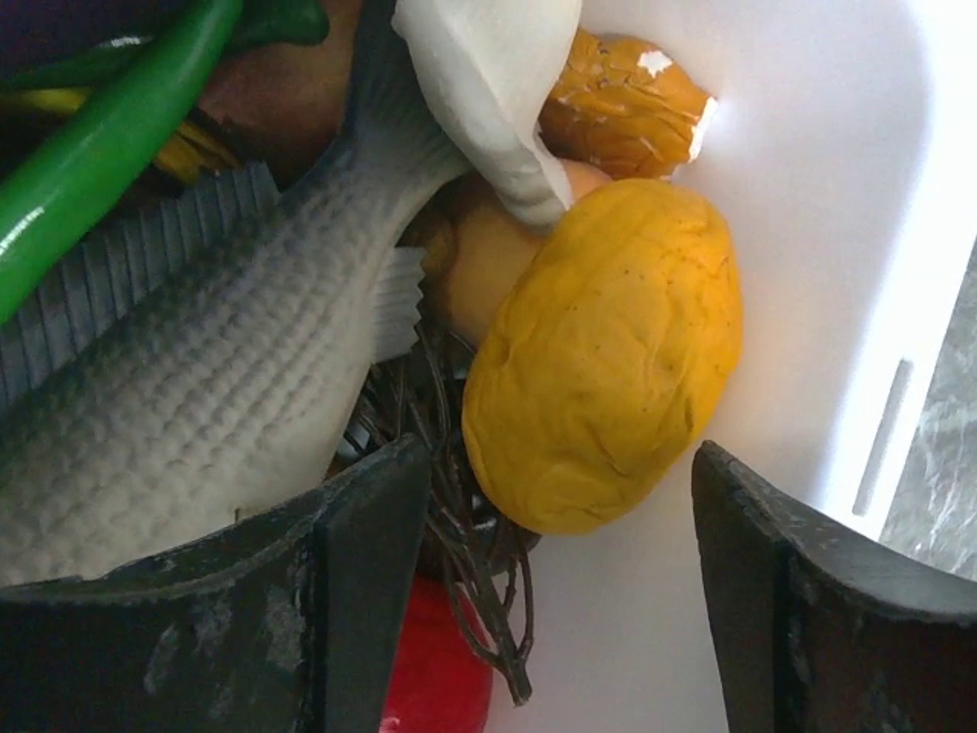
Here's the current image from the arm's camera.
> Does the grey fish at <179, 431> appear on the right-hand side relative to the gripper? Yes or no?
No.
